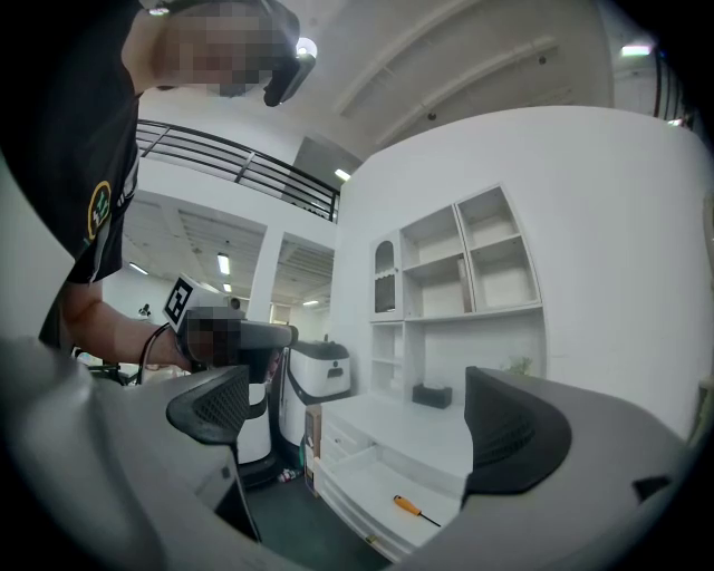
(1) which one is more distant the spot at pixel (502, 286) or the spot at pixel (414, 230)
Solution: the spot at pixel (414, 230)
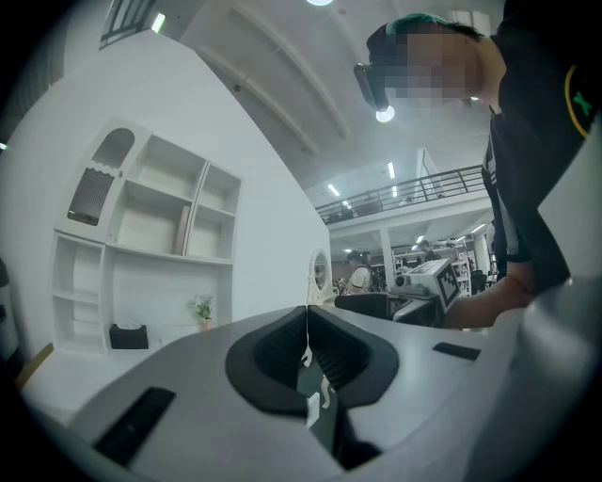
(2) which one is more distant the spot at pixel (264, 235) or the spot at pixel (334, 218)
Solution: the spot at pixel (334, 218)
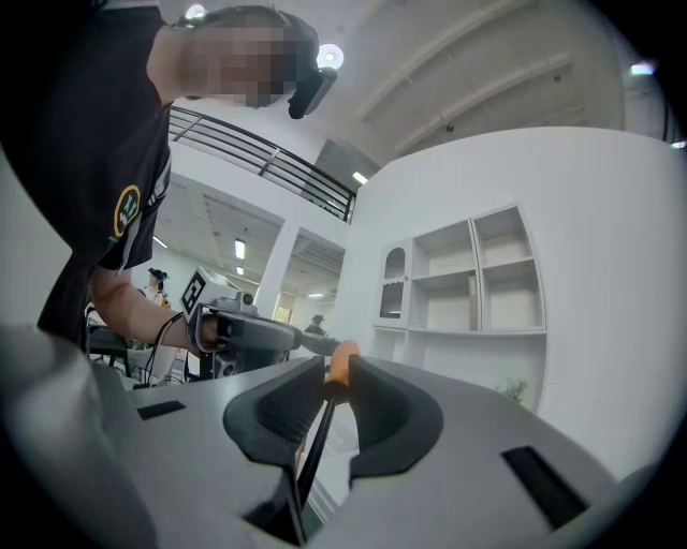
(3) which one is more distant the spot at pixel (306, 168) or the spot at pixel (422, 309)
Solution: the spot at pixel (306, 168)
